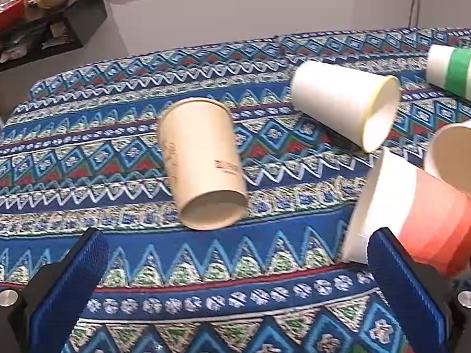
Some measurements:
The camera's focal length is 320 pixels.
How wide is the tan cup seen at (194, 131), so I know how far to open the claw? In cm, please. 5
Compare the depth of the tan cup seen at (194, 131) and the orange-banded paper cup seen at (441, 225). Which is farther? tan cup
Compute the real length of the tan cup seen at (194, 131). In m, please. 0.11
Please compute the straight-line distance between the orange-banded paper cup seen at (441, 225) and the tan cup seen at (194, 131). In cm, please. 18
